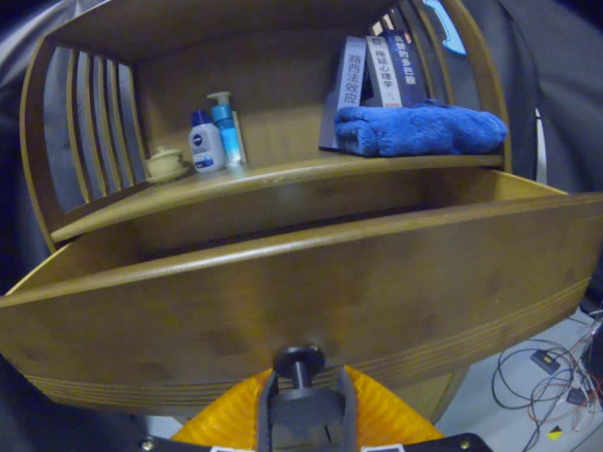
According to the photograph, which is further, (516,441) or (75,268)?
(516,441)

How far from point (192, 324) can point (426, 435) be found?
0.384ft

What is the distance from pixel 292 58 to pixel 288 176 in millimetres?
458

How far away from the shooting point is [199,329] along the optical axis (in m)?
0.122

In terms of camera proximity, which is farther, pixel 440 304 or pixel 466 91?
pixel 466 91

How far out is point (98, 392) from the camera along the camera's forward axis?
0.427 feet

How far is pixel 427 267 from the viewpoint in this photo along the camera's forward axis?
0.126m

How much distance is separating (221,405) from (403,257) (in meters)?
0.111

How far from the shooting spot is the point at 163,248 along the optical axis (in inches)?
15.79

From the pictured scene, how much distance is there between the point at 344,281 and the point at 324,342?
39 mm

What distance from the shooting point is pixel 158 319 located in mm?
121

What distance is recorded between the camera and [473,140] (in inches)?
9.37

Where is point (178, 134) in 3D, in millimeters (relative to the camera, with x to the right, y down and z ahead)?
(-263, -236, 548)

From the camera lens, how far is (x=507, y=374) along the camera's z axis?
2.023 feet

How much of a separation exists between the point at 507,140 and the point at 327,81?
38.6cm

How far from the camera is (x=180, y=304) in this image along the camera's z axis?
12.0cm

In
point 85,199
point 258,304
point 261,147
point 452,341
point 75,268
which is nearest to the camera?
point 258,304

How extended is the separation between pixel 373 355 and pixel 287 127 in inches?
21.31

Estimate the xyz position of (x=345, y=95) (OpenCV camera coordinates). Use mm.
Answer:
(66, -242, 406)

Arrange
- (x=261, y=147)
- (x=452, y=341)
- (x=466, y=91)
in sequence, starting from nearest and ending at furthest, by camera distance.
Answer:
1. (x=452, y=341)
2. (x=466, y=91)
3. (x=261, y=147)

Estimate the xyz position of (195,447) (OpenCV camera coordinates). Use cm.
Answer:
(-3.4, 7.4, 5.6)

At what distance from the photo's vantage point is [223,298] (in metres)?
0.120

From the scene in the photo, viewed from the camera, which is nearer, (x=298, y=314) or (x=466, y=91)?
(x=298, y=314)
